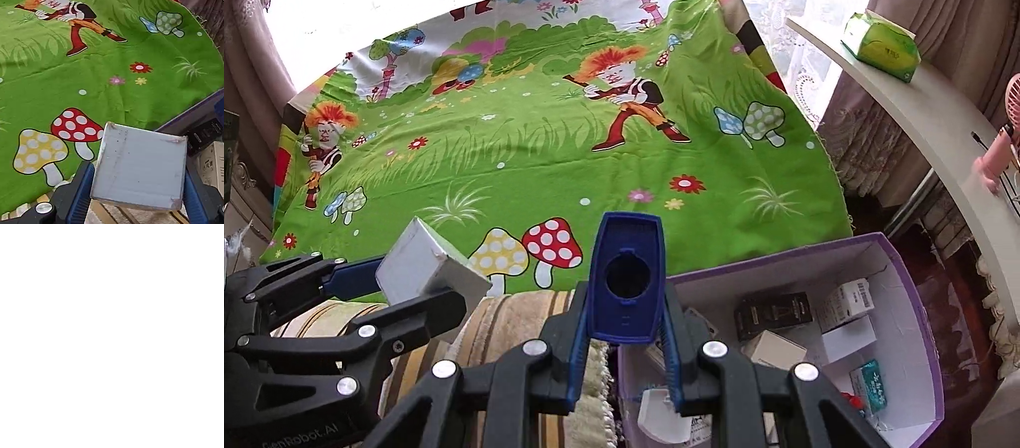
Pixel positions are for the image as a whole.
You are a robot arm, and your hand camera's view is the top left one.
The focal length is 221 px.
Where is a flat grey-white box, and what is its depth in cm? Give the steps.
Pixel: (139, 169)
Edges: (96, 161), (184, 177)
Span in the image = √((184 - 96)² + (177 - 161)²) = 89 px
Physical span ≈ 4.4 cm
Distance = focal length × physical span / span in the image = 221 × 4.4 / 89 = 10.9 cm
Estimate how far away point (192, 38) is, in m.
0.414
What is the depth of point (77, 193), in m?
0.087
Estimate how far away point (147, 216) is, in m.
0.153
